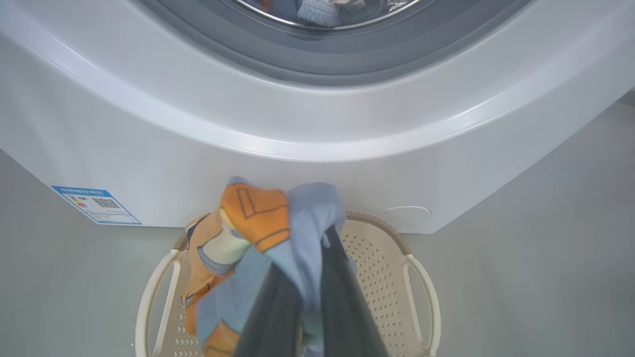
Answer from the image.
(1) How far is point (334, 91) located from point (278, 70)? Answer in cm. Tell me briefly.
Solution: The distance separating point (334, 91) and point (278, 70) is roughly 5.1 centimetres.
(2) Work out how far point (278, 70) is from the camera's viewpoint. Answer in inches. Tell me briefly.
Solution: The range from the camera to point (278, 70) is 7.6 inches.
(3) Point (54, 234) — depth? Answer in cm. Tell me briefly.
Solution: The estimated depth of point (54, 234) from the camera is 35.0 centimetres.
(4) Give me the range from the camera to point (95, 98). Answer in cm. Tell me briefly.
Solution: In this image, the depth of point (95, 98) is roughly 17.7 centimetres.
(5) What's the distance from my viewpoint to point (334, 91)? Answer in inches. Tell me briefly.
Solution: The camera is separated from point (334, 91) by 8.3 inches.
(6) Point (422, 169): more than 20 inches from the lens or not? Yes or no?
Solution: no
